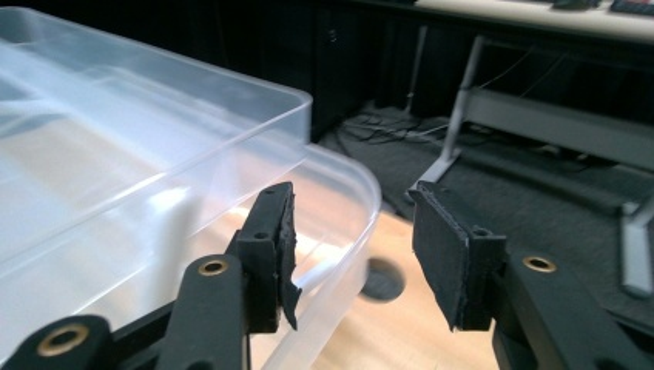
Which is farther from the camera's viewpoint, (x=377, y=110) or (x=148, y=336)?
(x=377, y=110)

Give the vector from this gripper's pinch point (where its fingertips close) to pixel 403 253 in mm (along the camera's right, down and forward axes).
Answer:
(67, 61, 217)

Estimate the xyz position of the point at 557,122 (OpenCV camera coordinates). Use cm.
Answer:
(92.3, -24.9, 132.9)

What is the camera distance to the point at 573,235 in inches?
50.88

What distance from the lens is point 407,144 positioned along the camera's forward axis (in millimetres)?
1792

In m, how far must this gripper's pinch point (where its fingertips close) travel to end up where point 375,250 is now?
0.230

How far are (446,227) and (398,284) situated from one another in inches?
9.32

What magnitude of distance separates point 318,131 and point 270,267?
1707 mm

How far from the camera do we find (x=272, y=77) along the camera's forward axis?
1.614 metres

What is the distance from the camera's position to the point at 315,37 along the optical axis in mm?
1392

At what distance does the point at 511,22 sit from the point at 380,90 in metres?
1.282

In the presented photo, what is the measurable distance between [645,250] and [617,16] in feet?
2.754

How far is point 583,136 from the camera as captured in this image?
1301 mm

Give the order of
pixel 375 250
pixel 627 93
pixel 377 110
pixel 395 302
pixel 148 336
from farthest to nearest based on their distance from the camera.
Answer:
1. pixel 377 110
2. pixel 627 93
3. pixel 375 250
4. pixel 395 302
5. pixel 148 336

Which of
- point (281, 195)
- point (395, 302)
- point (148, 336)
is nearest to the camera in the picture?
point (148, 336)

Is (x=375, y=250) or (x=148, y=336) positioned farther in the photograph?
(x=375, y=250)

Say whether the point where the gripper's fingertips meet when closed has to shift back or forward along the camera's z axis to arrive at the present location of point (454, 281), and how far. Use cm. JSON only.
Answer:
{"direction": "back", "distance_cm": 3.6}

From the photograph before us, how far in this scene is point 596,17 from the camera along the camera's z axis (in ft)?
2.815

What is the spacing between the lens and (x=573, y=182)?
155.6 centimetres

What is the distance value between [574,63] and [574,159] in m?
0.496

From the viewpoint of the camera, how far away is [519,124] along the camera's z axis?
4.635ft

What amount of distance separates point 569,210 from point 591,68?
62.4 centimetres

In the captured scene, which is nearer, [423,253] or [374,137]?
[423,253]

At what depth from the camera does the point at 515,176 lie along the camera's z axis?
159.1 cm

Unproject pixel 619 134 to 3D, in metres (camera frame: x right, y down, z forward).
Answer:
(1.084, -0.185, 1.232)

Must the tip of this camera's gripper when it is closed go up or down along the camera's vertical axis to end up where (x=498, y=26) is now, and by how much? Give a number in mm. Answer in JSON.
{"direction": "up", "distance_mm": 399}

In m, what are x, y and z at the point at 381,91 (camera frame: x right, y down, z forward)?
(0.342, -0.577, 2.074)
